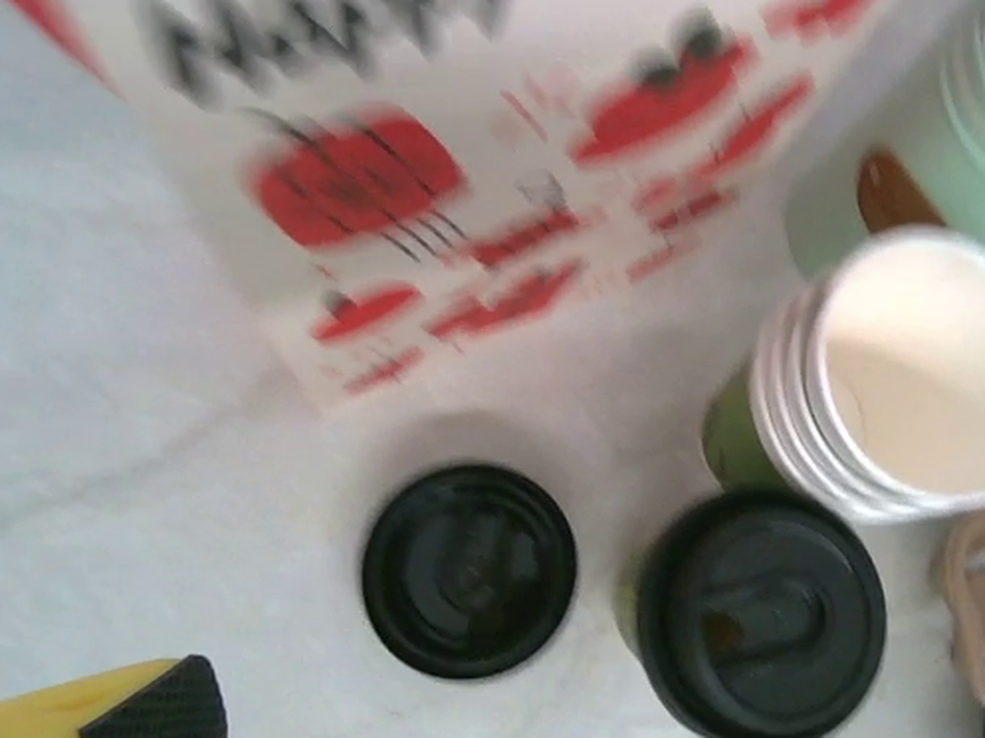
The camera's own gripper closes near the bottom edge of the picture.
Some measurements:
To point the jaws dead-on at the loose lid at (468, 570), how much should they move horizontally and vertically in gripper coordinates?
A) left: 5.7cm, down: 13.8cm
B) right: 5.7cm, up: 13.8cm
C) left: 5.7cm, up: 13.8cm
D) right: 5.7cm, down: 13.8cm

A

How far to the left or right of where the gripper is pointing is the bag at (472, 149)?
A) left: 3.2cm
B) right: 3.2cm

A

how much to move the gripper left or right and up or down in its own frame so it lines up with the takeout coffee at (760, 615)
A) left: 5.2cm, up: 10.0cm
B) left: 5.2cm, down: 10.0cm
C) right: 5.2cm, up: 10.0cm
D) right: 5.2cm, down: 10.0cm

D

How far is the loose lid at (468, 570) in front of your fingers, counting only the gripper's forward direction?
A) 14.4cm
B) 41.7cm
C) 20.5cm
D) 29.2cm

C

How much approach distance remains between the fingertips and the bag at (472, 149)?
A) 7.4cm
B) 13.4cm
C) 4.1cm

B

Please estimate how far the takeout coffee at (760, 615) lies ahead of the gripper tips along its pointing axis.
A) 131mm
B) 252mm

A

